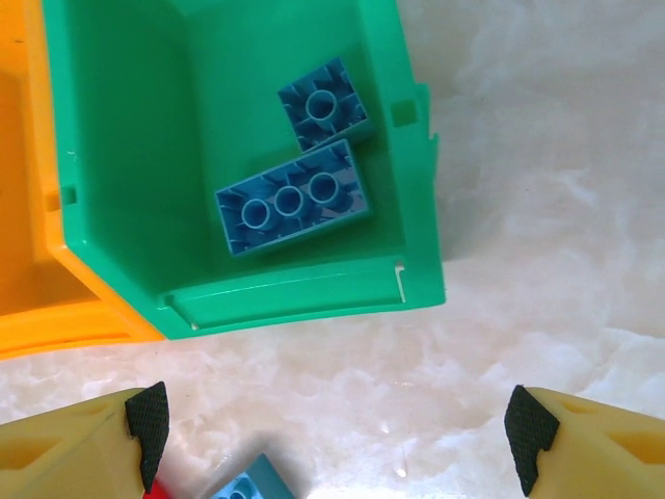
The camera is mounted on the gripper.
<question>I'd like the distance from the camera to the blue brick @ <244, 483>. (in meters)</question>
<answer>Roughly 0.183 m</answer>
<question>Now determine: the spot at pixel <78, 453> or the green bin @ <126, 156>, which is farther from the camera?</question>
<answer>The green bin @ <126, 156></answer>
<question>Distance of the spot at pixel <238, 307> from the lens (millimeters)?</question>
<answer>Roughly 162 mm</answer>
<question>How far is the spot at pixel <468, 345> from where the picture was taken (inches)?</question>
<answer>Roughly 6.9 in</answer>
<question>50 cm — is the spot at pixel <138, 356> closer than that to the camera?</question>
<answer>Yep</answer>
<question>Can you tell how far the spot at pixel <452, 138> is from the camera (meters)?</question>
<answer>Roughly 0.180 m</answer>
